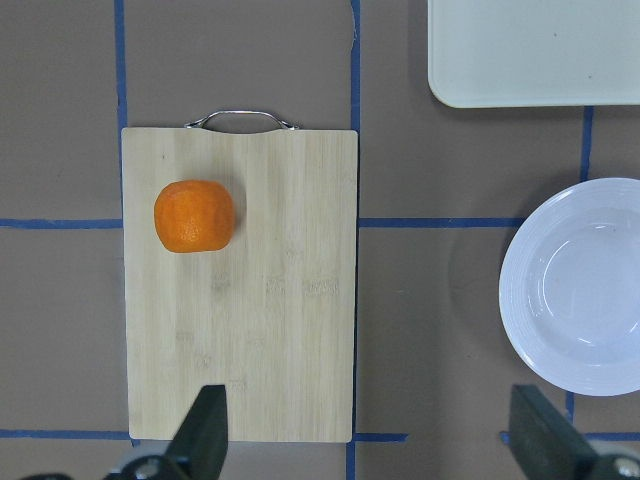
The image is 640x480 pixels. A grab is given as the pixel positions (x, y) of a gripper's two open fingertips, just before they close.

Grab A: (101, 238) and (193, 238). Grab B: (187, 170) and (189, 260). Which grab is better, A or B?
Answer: B

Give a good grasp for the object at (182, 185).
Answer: [[148, 216], [240, 214]]

